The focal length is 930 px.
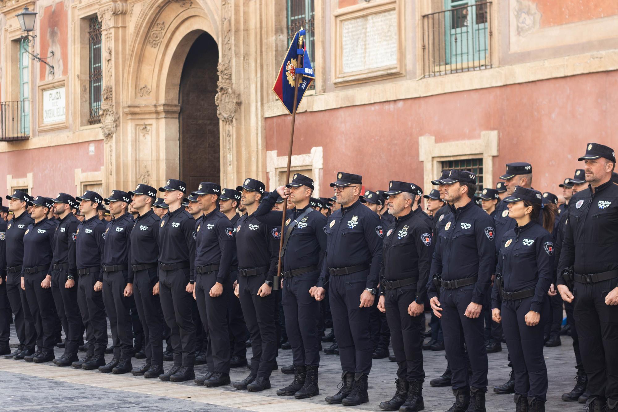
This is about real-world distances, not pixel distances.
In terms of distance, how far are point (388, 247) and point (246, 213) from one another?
242 cm

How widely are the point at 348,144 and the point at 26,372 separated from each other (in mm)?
6859

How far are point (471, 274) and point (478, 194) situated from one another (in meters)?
5.75

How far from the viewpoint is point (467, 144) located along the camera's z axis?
13.6m

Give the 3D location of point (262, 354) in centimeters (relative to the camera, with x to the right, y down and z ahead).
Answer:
(-47, 151, 945)

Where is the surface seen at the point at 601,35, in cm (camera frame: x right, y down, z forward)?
(372, -217, 1188)

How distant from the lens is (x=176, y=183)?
1045 cm

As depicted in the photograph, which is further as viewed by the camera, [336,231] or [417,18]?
[417,18]

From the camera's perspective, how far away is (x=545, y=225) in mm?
8234

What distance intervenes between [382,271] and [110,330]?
787 centimetres

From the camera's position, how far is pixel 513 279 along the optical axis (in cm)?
752

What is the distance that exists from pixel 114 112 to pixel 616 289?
16.1 meters

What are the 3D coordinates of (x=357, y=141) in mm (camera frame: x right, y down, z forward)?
(805, -1081, 15531)

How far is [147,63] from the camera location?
69.3ft

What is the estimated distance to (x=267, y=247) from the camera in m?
9.73

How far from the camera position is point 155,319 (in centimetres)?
1047

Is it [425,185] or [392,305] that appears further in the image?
[425,185]

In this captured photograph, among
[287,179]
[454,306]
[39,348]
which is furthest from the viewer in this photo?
[39,348]

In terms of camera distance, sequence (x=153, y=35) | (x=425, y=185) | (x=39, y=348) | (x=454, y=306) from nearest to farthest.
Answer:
(x=454, y=306)
(x=39, y=348)
(x=425, y=185)
(x=153, y=35)

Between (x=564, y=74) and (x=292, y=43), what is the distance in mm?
3793

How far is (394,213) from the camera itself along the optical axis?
27.8ft

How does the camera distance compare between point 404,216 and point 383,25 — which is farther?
point 383,25

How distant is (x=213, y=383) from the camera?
966 cm
